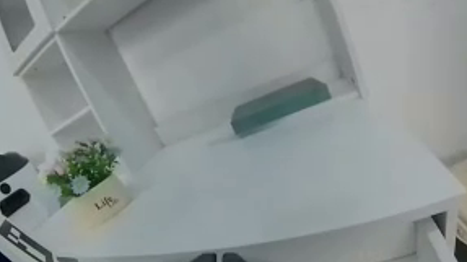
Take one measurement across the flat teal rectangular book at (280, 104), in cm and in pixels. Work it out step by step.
Real size ~ 24.9 cm
Opposite edges: (231, 125), (326, 85)
Apparent size = sqrt((326 - 231)**2 + (125 - 85)**2) = 103 px
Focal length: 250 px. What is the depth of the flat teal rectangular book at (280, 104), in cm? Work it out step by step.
Distance = focal length * real size / apparent size = 250 * 24.9 / 103 = 60.4 cm
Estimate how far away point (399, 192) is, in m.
0.237
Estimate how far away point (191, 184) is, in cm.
50.0
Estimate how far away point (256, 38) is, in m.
0.731
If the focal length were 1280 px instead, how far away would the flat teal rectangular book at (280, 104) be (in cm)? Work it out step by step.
Distance = focal length * real size / apparent size = 1280 * 24.9 / 103 = 309.4 cm
